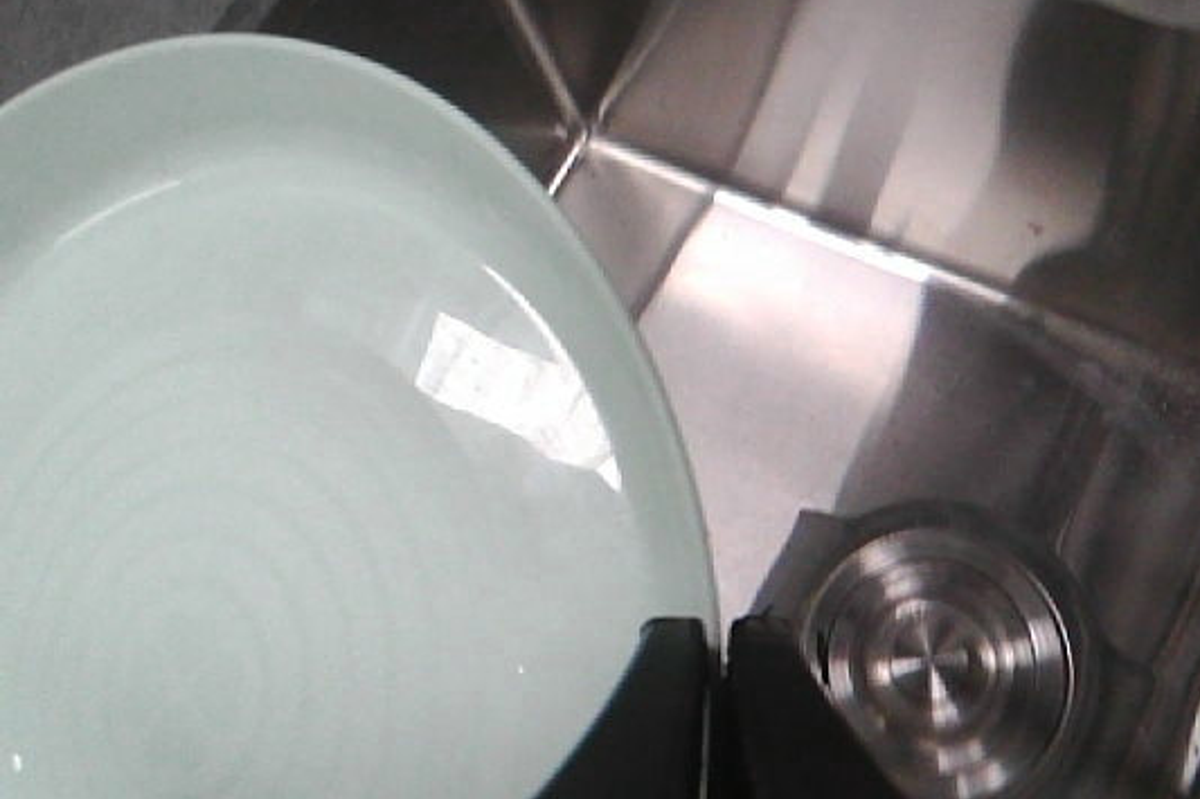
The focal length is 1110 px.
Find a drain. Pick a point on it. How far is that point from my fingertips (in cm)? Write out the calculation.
Where the fingertips would meet: at (717, 701), depth ≈ 12.0 cm
Drain: at (937, 635), depth ≈ 48.9 cm
Forward = object depth - fingertip depth = 48.9 - 12.0 = 36.9 cm
Right of the fingertips ≈ 9.7 cm
Down from the fingertips ≈ 6.3 cm
Total distance = √(forward² + right² + down²) = √(36.9² + 9.7² + 6.3²) = 38.7 cm
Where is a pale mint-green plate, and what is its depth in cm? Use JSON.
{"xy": [352, 518], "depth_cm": 16.8}
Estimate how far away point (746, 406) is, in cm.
54.2
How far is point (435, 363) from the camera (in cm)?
16.9
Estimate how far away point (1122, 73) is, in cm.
36.8
